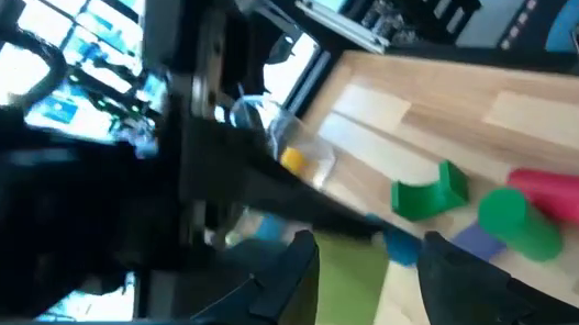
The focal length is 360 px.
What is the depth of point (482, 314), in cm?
6.7
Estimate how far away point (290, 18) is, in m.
0.530
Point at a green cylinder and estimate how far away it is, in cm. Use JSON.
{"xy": [512, 220], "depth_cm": 19.9}
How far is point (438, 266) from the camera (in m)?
0.086
